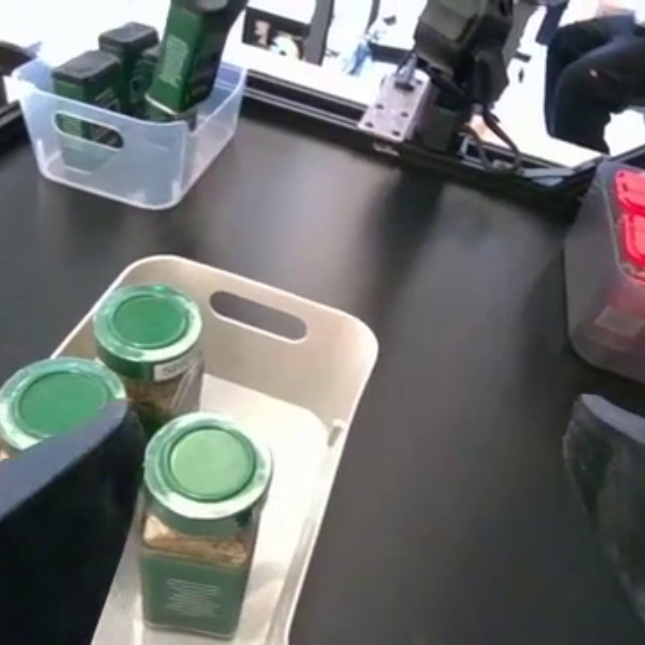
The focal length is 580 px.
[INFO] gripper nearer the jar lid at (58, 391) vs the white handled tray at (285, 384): the jar lid
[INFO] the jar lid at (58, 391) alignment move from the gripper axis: 9.7 cm to the left, then 3.6 cm down
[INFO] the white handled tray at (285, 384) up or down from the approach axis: down
